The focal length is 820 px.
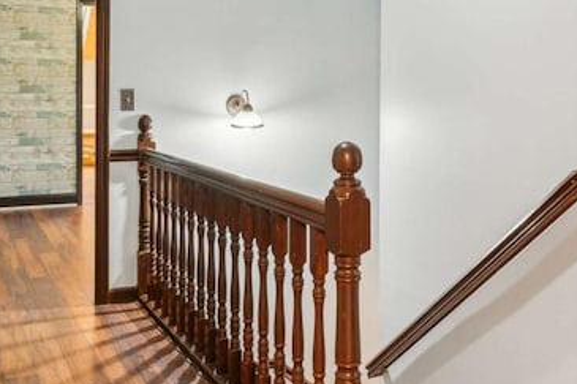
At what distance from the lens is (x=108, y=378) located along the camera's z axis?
323 cm

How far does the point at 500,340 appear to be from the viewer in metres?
2.97

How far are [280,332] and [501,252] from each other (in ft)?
2.71

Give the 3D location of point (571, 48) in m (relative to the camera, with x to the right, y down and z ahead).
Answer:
(0.90, -0.46, 2.55)

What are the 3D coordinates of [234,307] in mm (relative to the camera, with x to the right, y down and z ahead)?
(-192, 418, 2985)

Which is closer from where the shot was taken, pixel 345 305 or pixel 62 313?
pixel 345 305

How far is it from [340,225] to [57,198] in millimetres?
7468

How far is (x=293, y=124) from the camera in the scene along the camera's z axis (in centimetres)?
501

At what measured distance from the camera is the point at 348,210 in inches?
79.3

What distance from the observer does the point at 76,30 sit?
902 cm

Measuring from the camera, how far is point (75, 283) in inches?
200

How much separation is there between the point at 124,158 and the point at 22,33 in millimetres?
4842

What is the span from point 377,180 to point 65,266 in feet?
7.12

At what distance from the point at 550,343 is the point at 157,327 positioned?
1.98 m

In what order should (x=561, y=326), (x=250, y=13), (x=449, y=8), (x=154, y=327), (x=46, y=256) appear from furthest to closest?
(x=46, y=256)
(x=250, y=13)
(x=154, y=327)
(x=449, y=8)
(x=561, y=326)

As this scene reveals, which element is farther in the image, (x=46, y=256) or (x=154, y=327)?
(x=46, y=256)

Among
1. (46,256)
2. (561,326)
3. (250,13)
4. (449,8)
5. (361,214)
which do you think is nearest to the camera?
(361,214)

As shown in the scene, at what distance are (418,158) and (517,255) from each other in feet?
2.90

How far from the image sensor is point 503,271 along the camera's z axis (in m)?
2.93

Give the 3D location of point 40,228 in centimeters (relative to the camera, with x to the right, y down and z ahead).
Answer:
(-218, 32, 745)

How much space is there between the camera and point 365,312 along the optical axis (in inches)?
216

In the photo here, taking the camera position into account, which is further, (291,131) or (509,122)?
(291,131)

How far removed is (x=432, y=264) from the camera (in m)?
3.48
